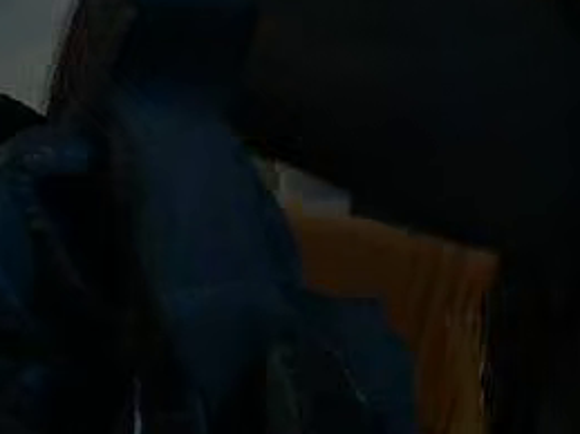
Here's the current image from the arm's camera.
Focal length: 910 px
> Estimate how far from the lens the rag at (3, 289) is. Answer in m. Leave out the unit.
0.099
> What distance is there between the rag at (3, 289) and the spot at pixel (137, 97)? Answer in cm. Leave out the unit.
3.6
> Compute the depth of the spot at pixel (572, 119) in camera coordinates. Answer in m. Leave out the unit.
0.568
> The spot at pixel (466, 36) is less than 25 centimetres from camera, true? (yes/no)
No.
